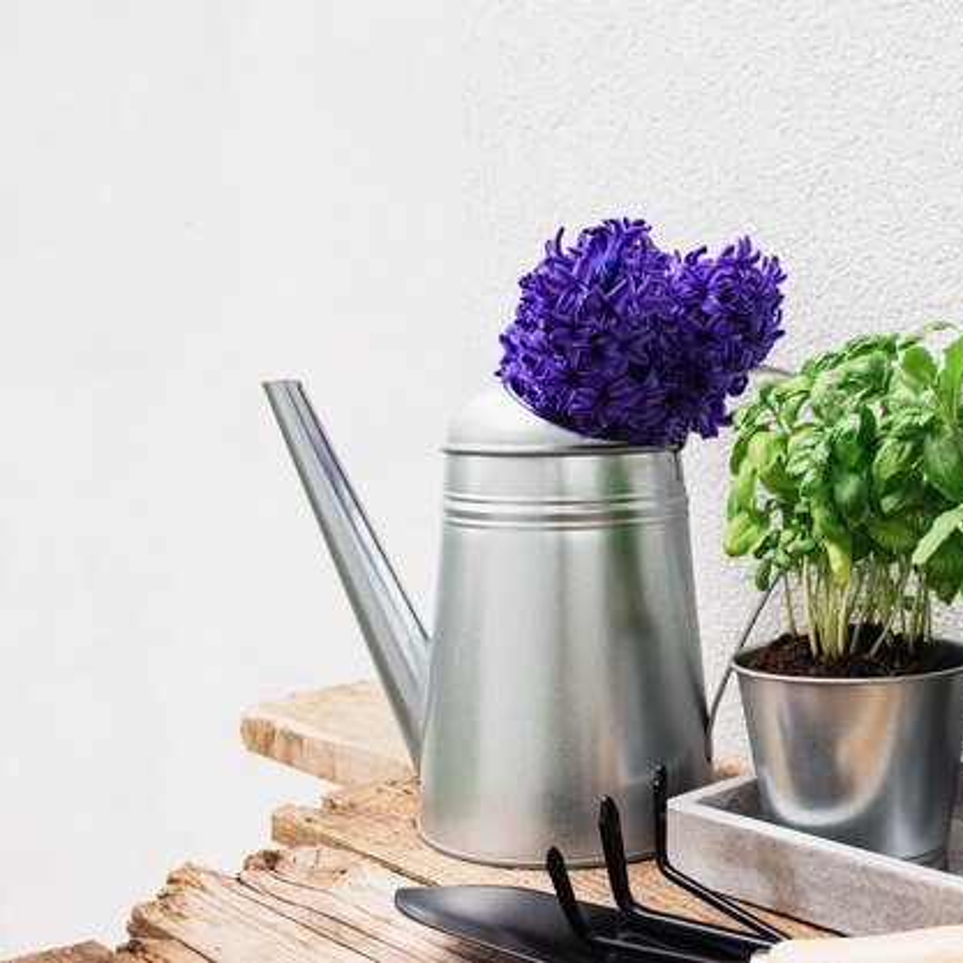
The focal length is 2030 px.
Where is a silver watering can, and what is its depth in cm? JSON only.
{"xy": [529, 631], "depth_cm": 108.4}
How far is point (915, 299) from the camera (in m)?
1.184
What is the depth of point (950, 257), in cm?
116.4
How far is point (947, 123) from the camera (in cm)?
116.0
